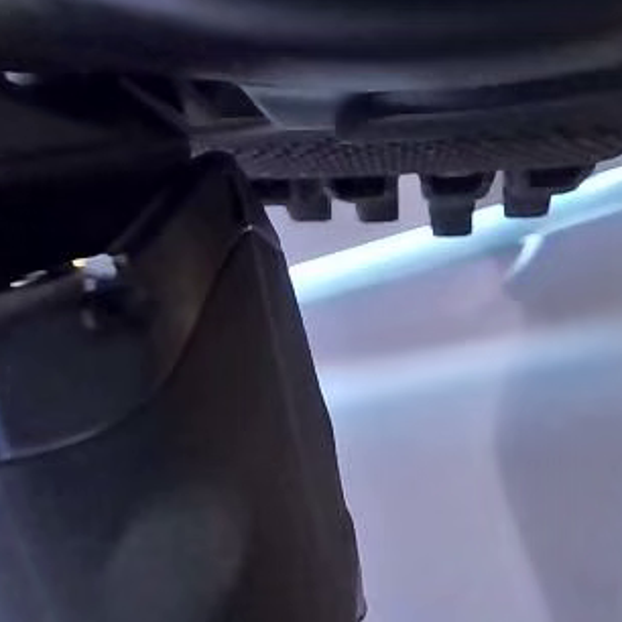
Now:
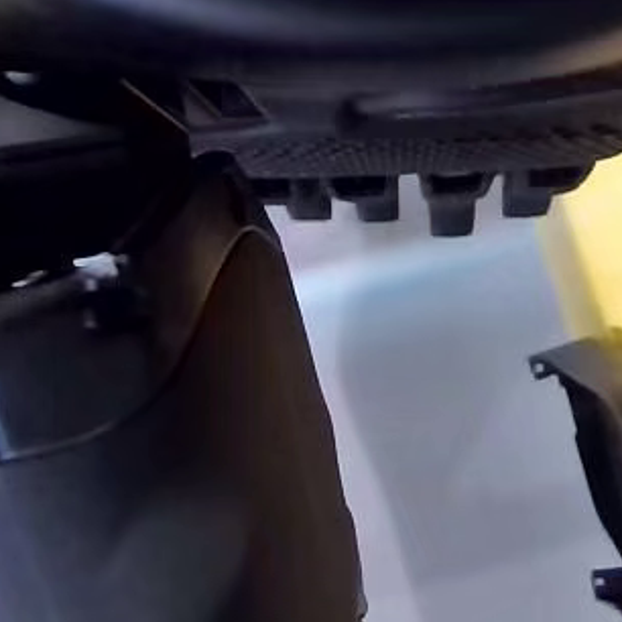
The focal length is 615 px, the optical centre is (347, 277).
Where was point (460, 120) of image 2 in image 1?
on the gripper
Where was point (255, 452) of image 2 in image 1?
on the gripper
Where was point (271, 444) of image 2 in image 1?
on the gripper
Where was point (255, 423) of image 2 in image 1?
on the gripper
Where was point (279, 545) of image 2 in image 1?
on the gripper
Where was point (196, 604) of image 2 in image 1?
on the gripper
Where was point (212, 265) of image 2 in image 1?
on the gripper
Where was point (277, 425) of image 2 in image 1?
on the gripper
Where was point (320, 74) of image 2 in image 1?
on the gripper
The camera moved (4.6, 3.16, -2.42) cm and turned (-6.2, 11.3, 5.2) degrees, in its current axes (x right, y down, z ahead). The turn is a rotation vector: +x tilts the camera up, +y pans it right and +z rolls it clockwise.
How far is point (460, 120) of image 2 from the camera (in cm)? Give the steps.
In image 1: it moves with the camera, so can't triangulate
Depth by eye ~ 7.1 cm
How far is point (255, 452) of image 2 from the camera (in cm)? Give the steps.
In image 1: it moves with the camera, so can't triangulate
Depth by eye ~ 6.7 cm
